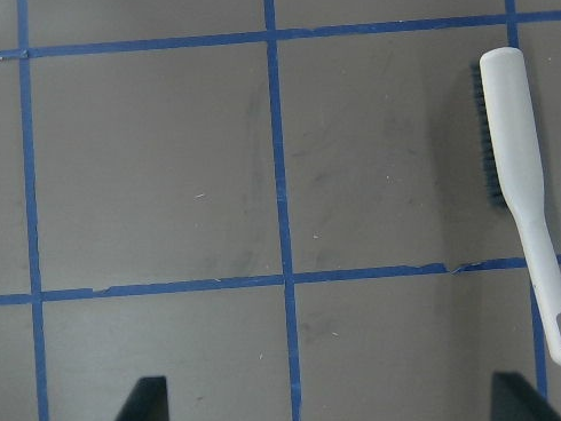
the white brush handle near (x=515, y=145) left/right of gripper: Right.
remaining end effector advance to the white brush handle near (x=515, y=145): 0.311 m.
